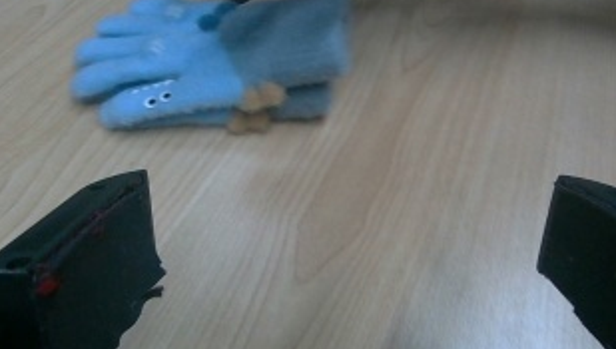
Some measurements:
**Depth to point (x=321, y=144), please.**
About 19.3 cm.

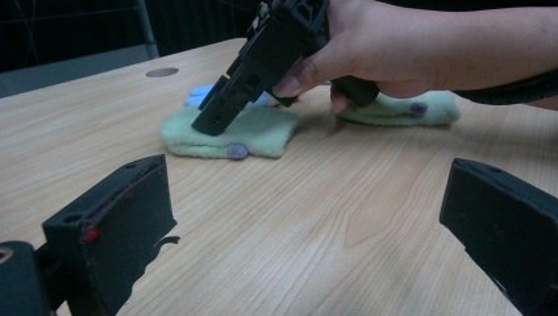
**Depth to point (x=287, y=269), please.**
About 15.1 cm.

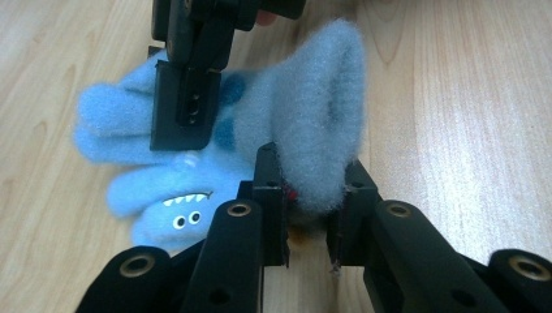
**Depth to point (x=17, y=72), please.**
About 23.1 cm.

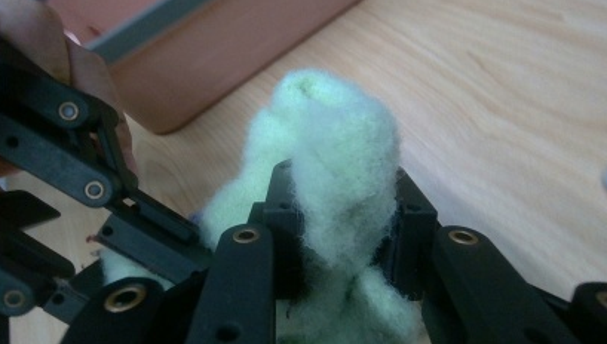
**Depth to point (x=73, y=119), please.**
About 8.5 cm.

